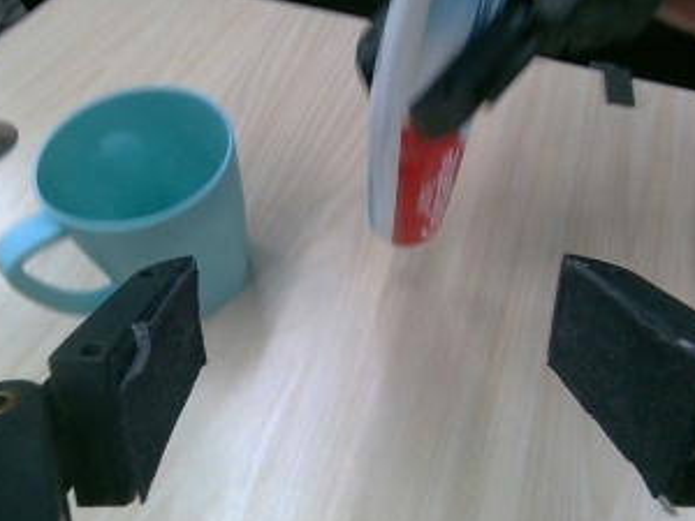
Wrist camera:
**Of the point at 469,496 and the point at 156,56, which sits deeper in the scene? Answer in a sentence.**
Between the point at 469,496 and the point at 156,56, the greater distance from the camera belongs to the point at 156,56.

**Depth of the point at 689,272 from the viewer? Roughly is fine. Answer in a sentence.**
Measured from the camera, the point at 689,272 is 305 mm away.

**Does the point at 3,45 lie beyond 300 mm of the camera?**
yes

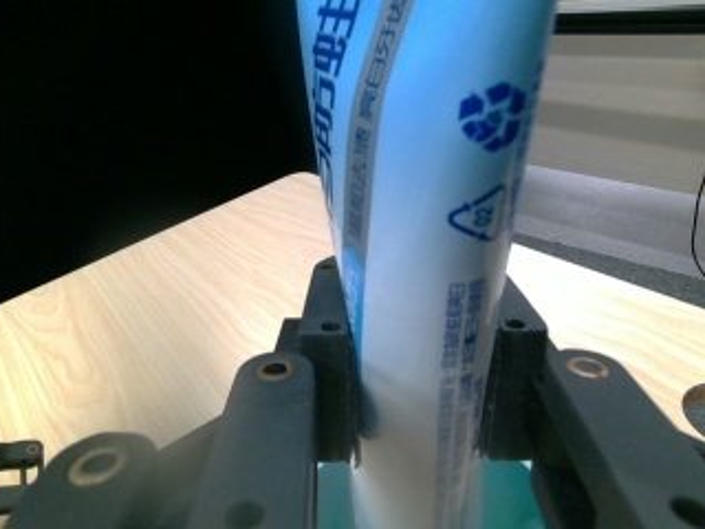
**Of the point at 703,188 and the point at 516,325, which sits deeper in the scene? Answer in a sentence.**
Between the point at 703,188 and the point at 516,325, the greater distance from the camera belongs to the point at 703,188.

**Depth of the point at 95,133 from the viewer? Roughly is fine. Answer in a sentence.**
Measured from the camera, the point at 95,133 is 794 mm away.

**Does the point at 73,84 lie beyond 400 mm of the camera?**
yes

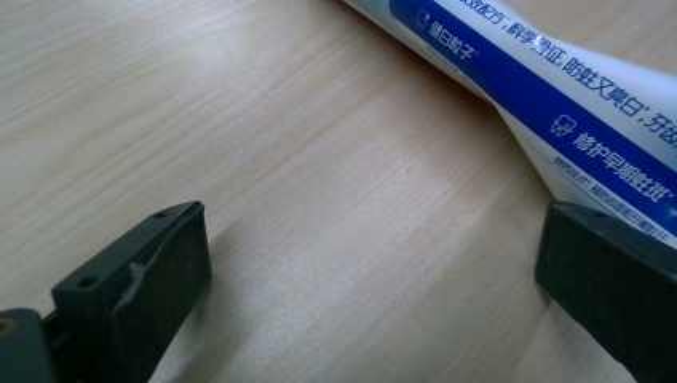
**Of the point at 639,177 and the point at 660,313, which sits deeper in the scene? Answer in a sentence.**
Between the point at 639,177 and the point at 660,313, the greater distance from the camera belongs to the point at 639,177.

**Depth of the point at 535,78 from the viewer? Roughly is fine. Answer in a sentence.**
Measured from the camera, the point at 535,78 is 85 mm away.

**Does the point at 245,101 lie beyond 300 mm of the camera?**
no

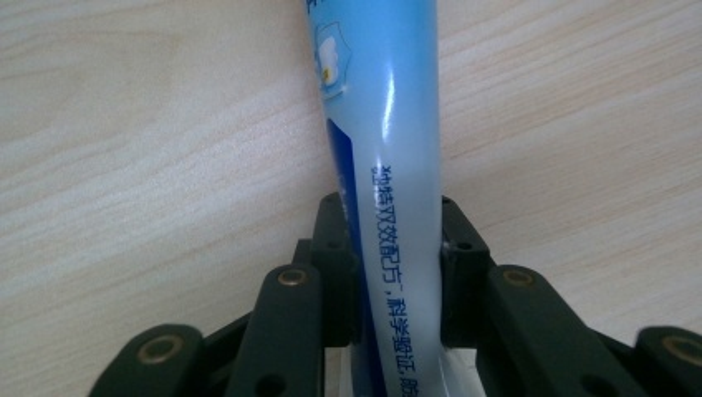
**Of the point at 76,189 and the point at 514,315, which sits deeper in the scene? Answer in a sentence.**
Between the point at 76,189 and the point at 514,315, the greater distance from the camera belongs to the point at 76,189.

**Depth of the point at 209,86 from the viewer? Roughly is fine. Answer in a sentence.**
Measured from the camera, the point at 209,86 is 111 mm away.

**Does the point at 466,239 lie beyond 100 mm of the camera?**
no

